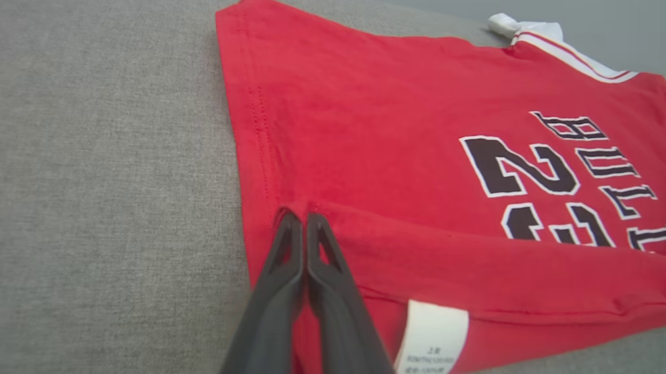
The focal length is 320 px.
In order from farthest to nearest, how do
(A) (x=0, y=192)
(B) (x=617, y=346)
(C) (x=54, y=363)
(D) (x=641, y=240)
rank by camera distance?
1. (D) (x=641, y=240)
2. (B) (x=617, y=346)
3. (A) (x=0, y=192)
4. (C) (x=54, y=363)

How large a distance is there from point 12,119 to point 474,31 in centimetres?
36.9

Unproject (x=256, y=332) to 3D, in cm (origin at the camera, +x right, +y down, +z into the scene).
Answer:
(-1.5, 2.9, 6.2)

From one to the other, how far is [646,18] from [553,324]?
2.800ft

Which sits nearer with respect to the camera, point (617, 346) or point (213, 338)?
point (213, 338)

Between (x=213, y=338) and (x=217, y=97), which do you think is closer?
(x=213, y=338)

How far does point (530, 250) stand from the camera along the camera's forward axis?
6.17 inches

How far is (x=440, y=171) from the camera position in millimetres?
192

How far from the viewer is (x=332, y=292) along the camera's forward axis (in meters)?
0.07

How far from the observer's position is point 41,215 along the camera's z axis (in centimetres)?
12.2

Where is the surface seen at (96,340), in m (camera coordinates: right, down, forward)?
(-0.085, 0.055, 0.106)

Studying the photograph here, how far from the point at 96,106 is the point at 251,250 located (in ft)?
0.37

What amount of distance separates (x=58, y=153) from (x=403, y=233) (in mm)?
159

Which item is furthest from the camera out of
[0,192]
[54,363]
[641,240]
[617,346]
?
[641,240]

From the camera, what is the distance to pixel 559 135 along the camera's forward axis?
243 millimetres

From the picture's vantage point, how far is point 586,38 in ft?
2.34

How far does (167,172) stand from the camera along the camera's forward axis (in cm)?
14.7

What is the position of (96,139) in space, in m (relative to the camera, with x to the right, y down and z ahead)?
(-0.113, -0.023, 0.146)

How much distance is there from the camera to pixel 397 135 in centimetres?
20.0

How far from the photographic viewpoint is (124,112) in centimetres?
15.9

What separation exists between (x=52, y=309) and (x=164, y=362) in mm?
46

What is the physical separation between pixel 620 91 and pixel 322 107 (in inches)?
11.98
